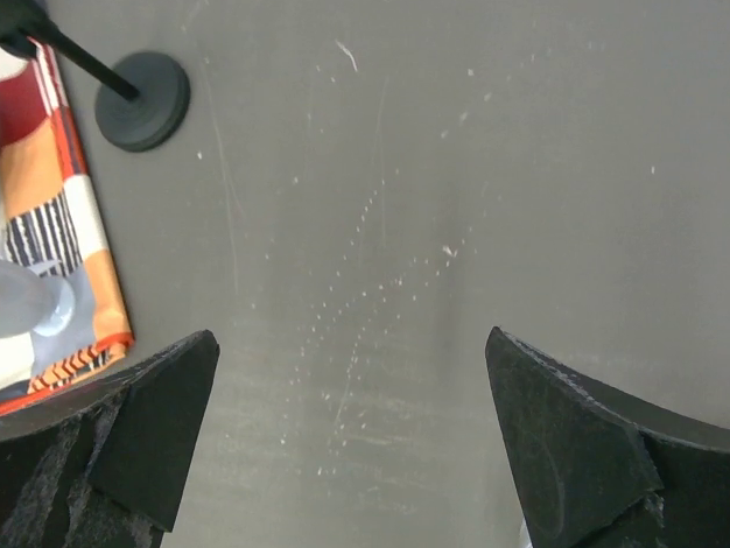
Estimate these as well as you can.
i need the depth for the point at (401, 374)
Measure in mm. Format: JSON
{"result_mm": 384}

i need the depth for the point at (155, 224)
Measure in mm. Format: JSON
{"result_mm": 469}

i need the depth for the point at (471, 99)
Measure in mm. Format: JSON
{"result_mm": 407}

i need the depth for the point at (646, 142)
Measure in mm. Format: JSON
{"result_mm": 366}

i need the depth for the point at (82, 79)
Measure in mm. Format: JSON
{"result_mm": 525}

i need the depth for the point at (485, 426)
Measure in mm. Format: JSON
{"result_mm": 362}

